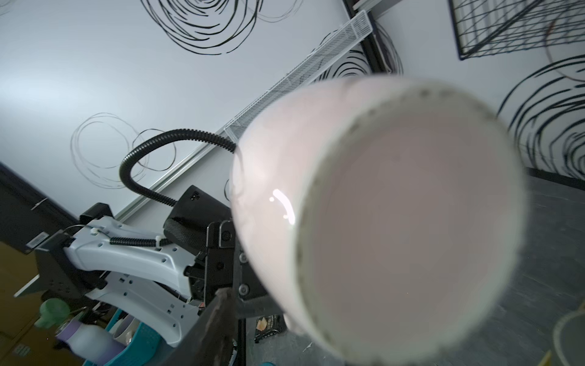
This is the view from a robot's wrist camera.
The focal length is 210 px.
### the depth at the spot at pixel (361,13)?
52.0 centimeters

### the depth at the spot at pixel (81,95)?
53.8 centimeters

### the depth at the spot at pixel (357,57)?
63.0 centimeters

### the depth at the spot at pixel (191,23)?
53.0 centimeters

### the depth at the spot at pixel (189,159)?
62.3 centimeters

